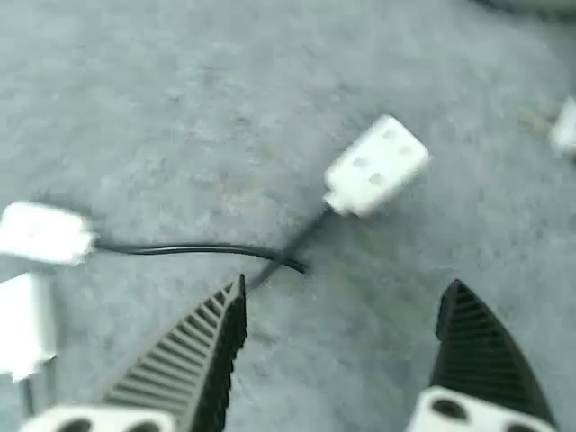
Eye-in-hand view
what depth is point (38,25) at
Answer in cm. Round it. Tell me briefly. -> Roughly 31 cm.
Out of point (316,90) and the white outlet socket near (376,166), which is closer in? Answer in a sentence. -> The white outlet socket near (376,166) is nearer.
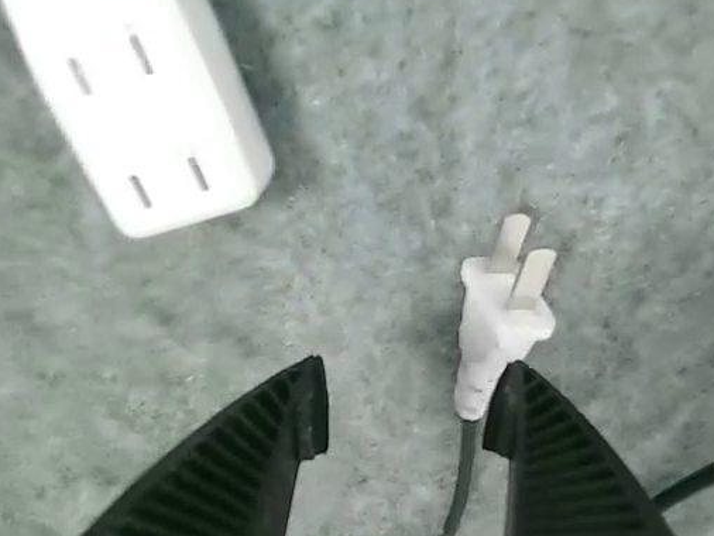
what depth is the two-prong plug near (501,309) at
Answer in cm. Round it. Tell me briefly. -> Roughly 13 cm.
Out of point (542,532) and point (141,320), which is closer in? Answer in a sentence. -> Point (542,532) is nearer.
